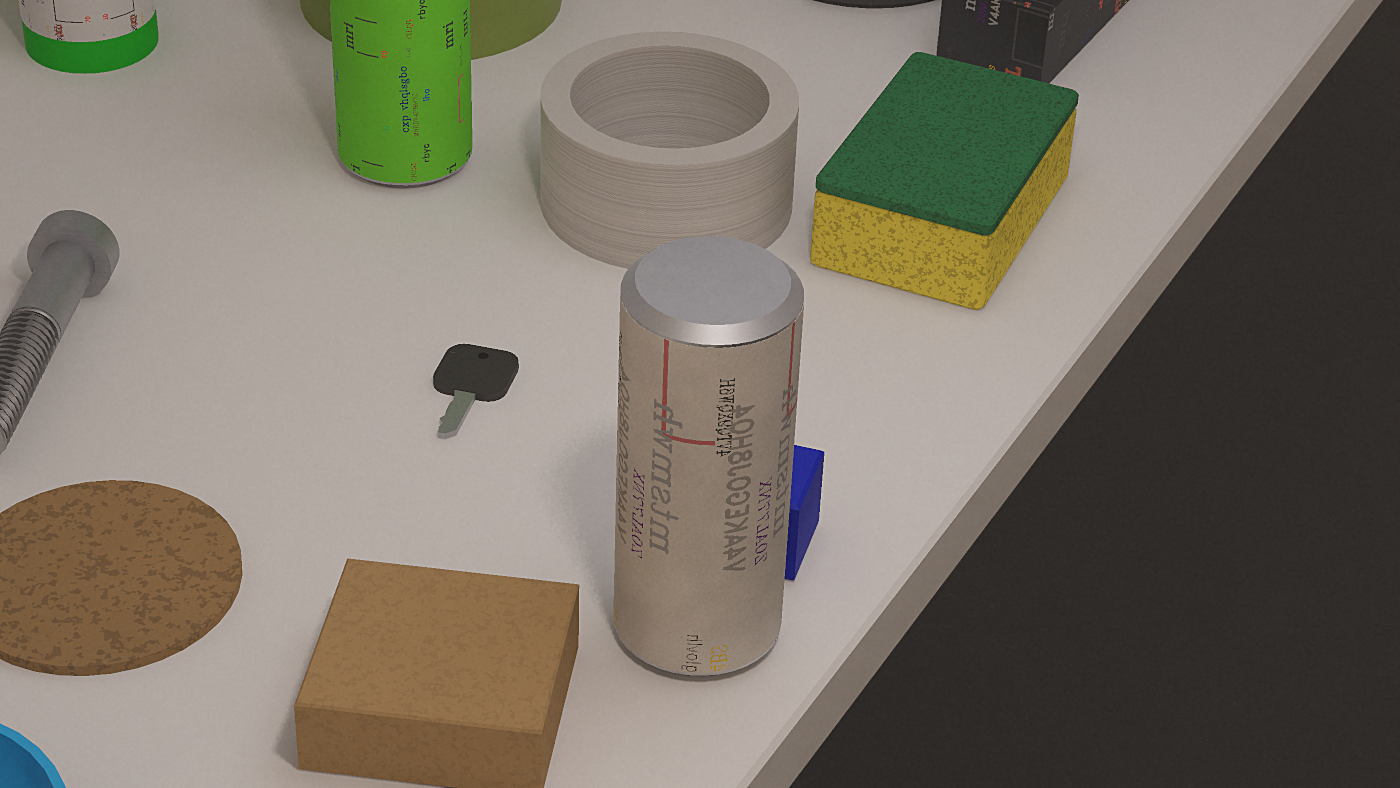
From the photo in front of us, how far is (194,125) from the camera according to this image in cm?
108.1

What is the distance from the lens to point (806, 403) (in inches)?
37.28

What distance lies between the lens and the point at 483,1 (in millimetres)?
1116

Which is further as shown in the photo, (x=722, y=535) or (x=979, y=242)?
(x=979, y=242)

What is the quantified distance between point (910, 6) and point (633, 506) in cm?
44.6

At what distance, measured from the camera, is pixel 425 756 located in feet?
2.571

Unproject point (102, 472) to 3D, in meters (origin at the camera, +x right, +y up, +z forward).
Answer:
(-0.201, -0.026, 0.902)

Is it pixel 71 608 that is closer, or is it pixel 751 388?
pixel 751 388

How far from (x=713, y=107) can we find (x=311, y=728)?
36.9 centimetres

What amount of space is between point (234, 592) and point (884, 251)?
0.285 meters

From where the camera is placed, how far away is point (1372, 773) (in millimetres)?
2132

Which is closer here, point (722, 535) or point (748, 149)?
point (722, 535)

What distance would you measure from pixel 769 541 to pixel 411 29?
0.296 m

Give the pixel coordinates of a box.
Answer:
(438,677)

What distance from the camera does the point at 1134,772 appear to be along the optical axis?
212.4 cm

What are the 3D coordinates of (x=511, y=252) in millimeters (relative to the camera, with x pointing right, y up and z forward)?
(-71, 54, 1016)

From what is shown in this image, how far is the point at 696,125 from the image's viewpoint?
1069 millimetres

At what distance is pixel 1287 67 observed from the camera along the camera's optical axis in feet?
3.770
